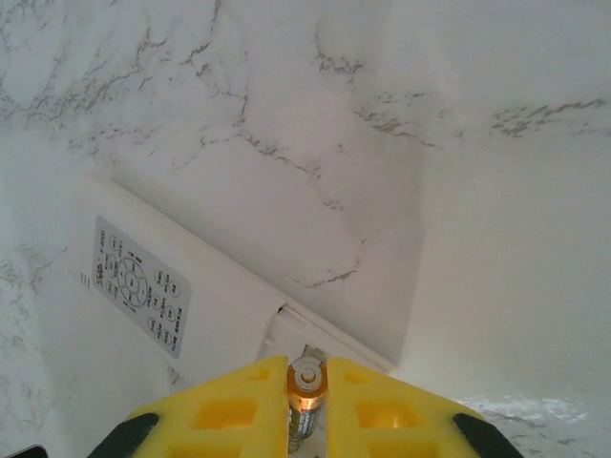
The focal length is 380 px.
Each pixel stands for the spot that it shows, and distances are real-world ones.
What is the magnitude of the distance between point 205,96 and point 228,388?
102 mm

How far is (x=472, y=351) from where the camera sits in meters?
0.099

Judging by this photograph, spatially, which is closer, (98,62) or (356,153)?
(356,153)

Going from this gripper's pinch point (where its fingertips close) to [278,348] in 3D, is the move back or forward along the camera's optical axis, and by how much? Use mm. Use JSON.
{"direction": "forward", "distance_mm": 22}

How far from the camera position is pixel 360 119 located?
104mm

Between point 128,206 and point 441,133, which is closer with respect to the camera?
point 441,133

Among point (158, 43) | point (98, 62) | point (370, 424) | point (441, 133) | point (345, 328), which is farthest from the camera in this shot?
point (98, 62)

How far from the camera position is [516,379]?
94 mm

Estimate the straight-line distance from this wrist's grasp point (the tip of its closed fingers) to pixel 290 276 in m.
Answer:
0.041

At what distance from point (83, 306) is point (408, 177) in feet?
0.659

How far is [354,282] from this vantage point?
115 millimetres

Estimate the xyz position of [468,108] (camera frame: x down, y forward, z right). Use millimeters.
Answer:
(-30, 89, 39)

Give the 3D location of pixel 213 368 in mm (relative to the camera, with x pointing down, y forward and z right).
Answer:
(48, 131, -32)

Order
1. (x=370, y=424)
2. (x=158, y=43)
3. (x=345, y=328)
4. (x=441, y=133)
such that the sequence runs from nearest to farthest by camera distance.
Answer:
(x=370, y=424)
(x=441, y=133)
(x=345, y=328)
(x=158, y=43)

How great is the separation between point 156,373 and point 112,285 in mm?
55

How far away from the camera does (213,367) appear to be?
131 mm

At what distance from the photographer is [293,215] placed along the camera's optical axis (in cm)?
12.3

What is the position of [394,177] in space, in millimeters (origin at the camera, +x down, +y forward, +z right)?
(-15, 102, 24)

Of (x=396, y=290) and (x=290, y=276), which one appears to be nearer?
(x=396, y=290)

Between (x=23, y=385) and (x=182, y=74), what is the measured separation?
0.296 meters

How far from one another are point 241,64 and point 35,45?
142mm

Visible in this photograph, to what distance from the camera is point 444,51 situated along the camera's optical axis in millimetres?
90

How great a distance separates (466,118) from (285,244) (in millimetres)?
66

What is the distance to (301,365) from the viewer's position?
0.092m

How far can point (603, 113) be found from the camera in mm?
76

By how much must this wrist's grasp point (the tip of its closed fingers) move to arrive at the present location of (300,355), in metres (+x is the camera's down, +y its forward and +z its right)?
(0.001, 0.019, -0.002)

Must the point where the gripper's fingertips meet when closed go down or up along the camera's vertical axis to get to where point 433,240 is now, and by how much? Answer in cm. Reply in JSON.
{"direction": "up", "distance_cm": 3.4}
